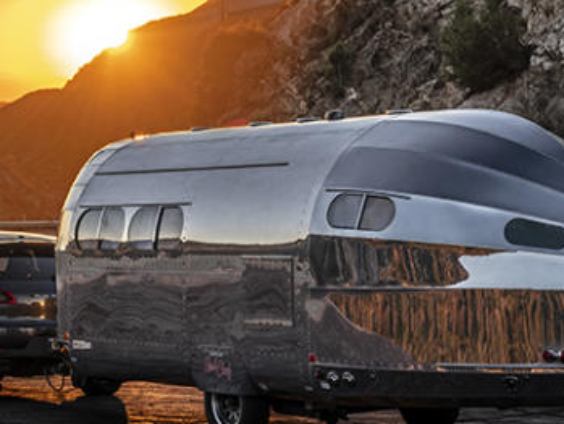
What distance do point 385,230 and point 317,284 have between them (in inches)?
27.4

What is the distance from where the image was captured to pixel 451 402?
435 inches

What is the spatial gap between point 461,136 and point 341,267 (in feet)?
4.78

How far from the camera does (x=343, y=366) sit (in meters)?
11.1

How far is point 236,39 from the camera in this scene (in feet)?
206

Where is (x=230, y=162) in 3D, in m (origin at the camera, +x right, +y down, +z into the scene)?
(-0.46, -0.44, 12.48)

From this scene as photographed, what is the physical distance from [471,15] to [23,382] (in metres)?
20.4

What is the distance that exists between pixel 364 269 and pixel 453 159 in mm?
1141

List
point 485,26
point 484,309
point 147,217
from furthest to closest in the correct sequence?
point 485,26, point 147,217, point 484,309

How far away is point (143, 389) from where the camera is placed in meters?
17.4

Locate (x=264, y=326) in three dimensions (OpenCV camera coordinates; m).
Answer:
(-0.15, 0.94, 11.70)

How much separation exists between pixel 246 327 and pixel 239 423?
0.94m

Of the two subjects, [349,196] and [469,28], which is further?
[469,28]

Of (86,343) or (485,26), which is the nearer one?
(86,343)

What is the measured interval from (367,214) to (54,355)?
5.38 m

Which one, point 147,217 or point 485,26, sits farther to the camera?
point 485,26

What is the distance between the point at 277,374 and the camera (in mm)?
11597

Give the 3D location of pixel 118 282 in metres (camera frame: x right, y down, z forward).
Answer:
(-1.53, 0.66, 13.21)

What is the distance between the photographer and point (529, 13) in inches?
1358

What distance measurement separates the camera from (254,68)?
54.4 m

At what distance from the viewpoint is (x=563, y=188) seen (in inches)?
456

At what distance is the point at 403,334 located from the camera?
35.8 feet

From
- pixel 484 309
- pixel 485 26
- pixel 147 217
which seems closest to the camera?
pixel 484 309
